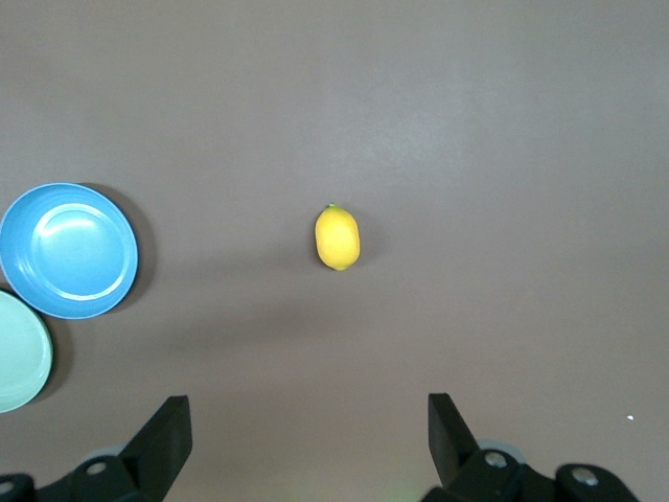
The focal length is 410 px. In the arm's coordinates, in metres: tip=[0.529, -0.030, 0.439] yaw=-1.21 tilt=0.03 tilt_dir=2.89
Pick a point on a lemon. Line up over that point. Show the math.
Lemon: pixel (338, 237)
Where the gripper would land: (332, 254)
Offset right in the image ≈ 0.008 m
Offset up in the image ≈ 0.024 m
Image right, in the arm's axes = (cos(yaw), sin(yaw)) = (cos(-1.21), sin(-1.21)) = (0.353, -0.936)
Image up, in the arm's axes = (-sin(yaw), cos(yaw)) = (0.936, 0.353)
Move = offset right * image right + offset up * image up = 0.008 * (0.353, -0.936) + 0.024 * (0.936, 0.353) = (0.025, 0.001) m
New position = tip + move = (0.529, -0.030) + (0.025, 0.001) = (0.554, -0.029) m
Length of the move = sqrt(0.025^2 + 0.001^2) = 0.025 m
Lined up before moving (within 0.02 m)? 0.025 >= 0.02, so no
